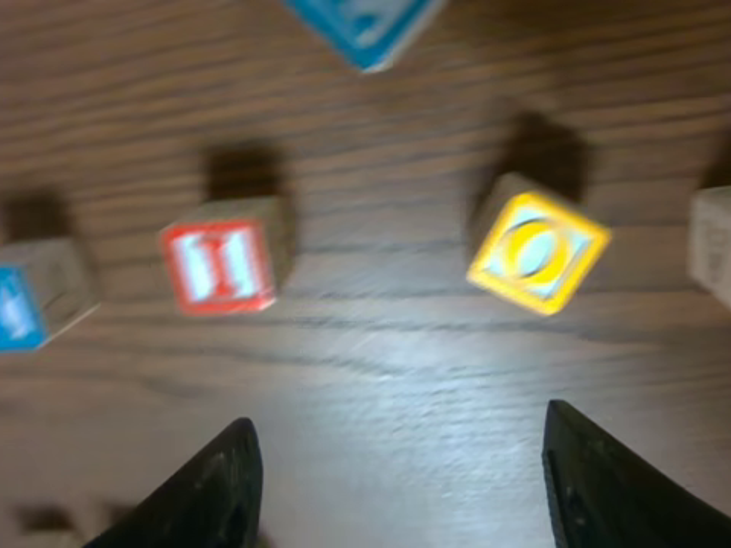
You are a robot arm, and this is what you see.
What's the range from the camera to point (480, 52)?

I'd say 14.9 cm.

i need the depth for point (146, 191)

Roughly 18.1 cm from the viewpoint.

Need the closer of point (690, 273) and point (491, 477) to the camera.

Point (690, 273).

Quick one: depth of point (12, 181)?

Roughly 18.7 cm from the viewpoint.

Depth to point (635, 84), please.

14.5 cm, roughly.

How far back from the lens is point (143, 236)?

Point (143, 236) sits about 18.8 cm away.

